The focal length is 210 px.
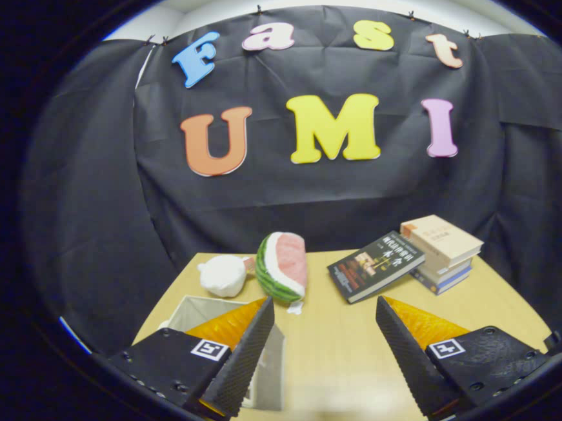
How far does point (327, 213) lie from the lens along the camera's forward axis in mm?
824

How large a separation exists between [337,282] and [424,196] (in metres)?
0.58

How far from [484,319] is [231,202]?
1008 millimetres

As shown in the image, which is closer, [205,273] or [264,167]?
[205,273]

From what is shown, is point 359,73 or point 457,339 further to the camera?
point 359,73

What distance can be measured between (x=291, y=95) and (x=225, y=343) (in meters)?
0.86

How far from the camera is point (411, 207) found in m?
0.76

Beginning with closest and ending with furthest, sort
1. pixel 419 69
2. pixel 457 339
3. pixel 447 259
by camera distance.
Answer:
pixel 457 339 < pixel 447 259 < pixel 419 69

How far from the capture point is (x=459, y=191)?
0.69 m

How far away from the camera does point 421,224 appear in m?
0.59

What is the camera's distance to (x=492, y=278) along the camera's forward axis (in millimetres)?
351

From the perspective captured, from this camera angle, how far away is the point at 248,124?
30.41 inches

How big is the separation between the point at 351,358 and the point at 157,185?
3.531 feet

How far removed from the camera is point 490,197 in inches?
25.32

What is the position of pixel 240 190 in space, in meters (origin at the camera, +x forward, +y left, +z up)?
(0.858, 0.170, 0.094)

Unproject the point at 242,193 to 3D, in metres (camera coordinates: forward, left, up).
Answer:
(0.861, 0.164, 0.082)

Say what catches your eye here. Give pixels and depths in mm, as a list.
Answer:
- dark book [376, 265]: 520 mm
- plush watermelon slice [283, 265]: 535 mm
- wooden table [337, 354]: 334 mm
- white plush toy [222, 274]: 560 mm
- pale grey storage box [199, 311]: 406 mm

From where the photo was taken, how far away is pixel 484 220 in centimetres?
69.2
